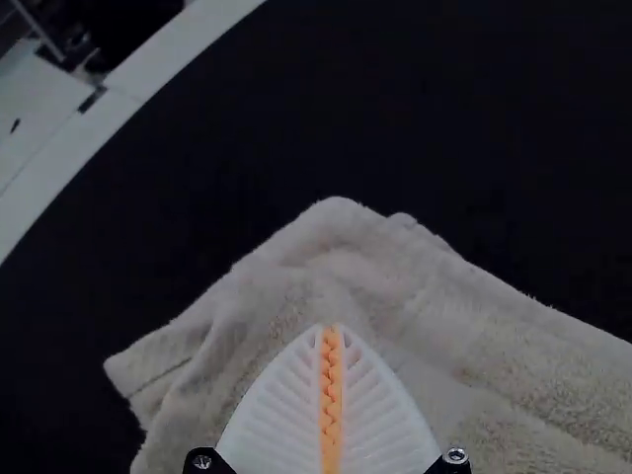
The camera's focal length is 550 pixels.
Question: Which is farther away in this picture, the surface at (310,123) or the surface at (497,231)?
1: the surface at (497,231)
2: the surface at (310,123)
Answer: 2

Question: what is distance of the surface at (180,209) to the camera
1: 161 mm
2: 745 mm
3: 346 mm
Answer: 3

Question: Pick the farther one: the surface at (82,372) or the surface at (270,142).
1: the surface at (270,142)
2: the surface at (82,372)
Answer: 1

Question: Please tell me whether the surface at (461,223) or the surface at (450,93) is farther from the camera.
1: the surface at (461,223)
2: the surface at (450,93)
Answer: 2

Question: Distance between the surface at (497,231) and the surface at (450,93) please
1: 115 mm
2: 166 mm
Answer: 1

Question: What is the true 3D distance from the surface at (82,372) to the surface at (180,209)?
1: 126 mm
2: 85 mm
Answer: 1

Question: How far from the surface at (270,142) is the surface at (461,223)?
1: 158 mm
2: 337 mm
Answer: 1

